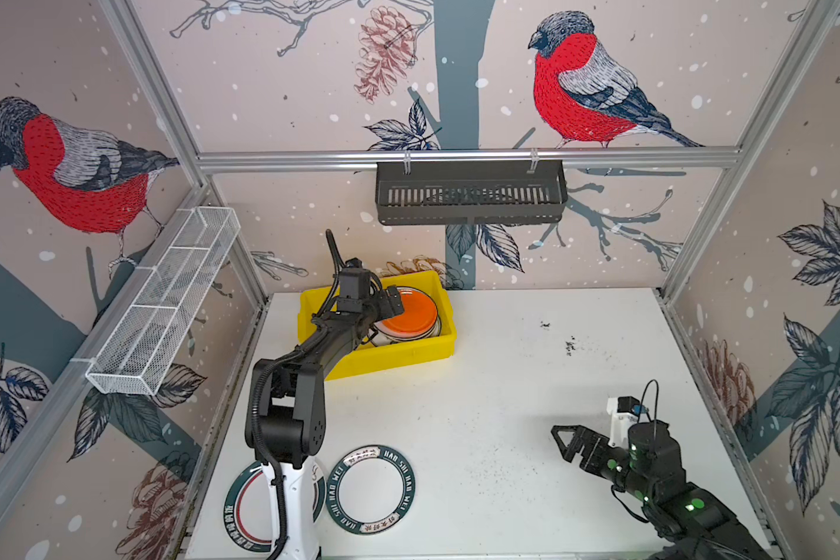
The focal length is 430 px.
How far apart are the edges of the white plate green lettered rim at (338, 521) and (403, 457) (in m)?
0.174
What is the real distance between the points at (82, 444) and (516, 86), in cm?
102.0
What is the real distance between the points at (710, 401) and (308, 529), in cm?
97.9
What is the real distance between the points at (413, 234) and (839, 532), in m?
1.058
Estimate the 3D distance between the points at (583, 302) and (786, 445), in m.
0.571
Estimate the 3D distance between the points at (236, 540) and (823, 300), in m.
1.138
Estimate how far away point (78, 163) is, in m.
0.685
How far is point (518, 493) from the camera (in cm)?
87.6
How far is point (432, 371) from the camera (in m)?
1.084
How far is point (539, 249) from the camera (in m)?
1.196
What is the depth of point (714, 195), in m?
1.040
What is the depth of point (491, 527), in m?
0.838
